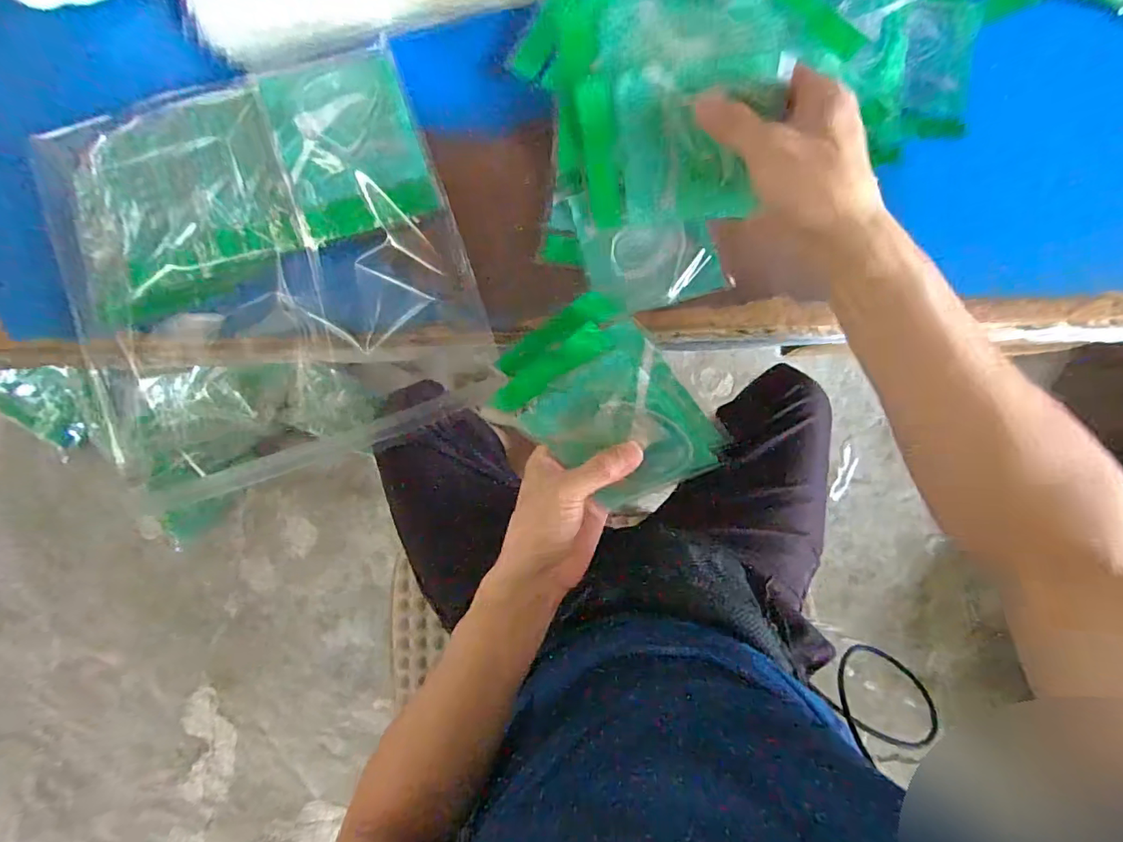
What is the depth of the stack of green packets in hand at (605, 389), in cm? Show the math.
Edge pixels: (541, 324), (672, 486)
Real size ~ 14.0 cm
Size in pixels = sqrt((672 - 541)**2 + (486 - 324)**2) = 208 px
Focal length ~ 490 px
Distance from the camera = focal length * real size / size in pixels = 490 * 14.0 / 208 = 33.0 cm
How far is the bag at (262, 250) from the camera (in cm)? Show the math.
Edge pixels: (79, 342), (457, 229)
Real size ~ 31.3 cm
Size in pixels = sqrt((457 - 79)**2 + (342 - 229)**2) = 395 px
Distance from the camera = focal length * real size / size in pixels = 490 * 31.3 / 395 = 38.8 cm
